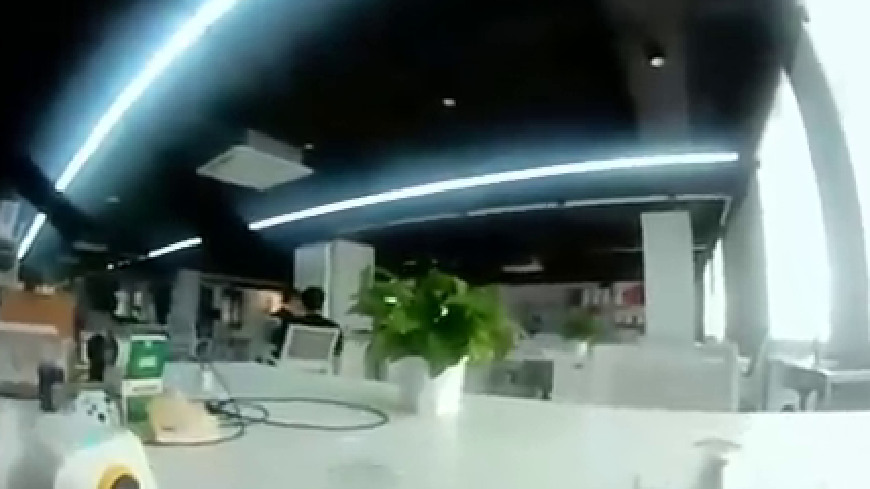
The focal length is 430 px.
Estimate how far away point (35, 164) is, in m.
3.32
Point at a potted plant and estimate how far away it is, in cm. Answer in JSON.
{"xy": [435, 322], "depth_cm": 85.7}
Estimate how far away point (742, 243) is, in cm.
322.7
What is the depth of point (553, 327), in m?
4.84
